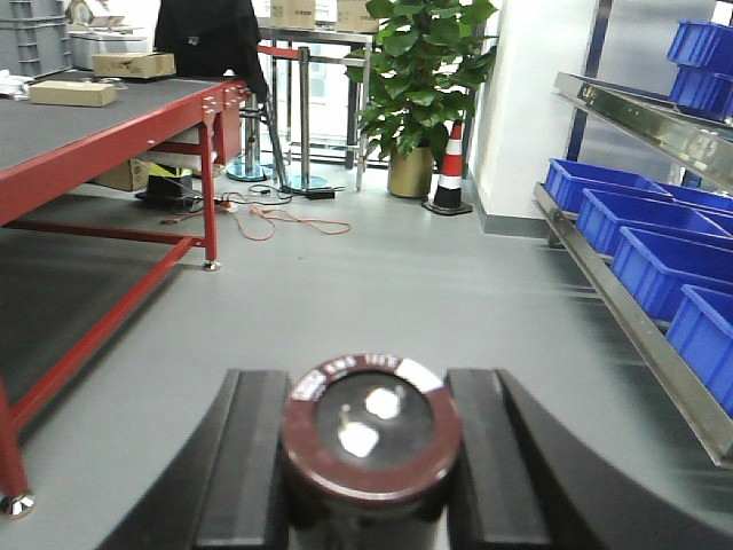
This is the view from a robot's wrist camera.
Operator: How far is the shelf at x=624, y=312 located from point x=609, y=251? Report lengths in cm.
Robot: 39.1 cm.
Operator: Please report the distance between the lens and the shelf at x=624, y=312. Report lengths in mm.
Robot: 1805 mm.
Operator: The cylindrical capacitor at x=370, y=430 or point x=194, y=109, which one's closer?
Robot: The cylindrical capacitor at x=370, y=430.
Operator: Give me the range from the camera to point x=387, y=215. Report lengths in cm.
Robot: 321.6 cm.
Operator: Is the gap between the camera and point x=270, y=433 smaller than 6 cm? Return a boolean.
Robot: False
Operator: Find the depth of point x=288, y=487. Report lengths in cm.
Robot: 8.9 cm.
